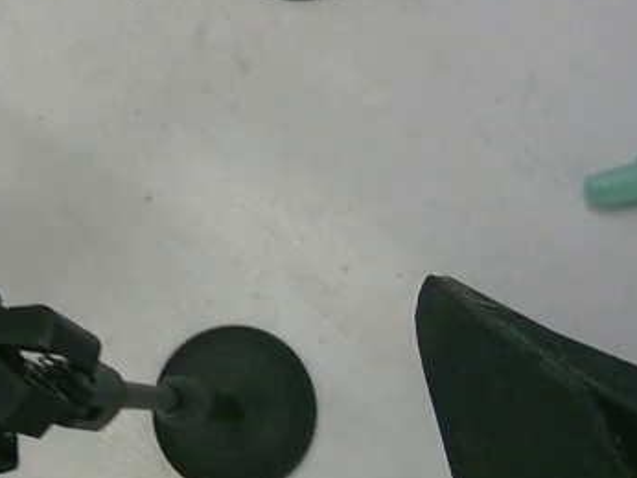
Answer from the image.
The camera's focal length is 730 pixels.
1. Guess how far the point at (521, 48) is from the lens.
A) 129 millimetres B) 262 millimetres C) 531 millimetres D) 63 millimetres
C
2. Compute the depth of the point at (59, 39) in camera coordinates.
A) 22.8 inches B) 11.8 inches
A
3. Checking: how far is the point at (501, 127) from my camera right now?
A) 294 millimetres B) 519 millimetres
B
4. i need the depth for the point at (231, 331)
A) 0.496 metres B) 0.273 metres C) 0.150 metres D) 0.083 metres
A
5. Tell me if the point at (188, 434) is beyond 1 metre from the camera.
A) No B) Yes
A
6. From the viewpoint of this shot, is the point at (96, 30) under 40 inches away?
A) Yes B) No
A
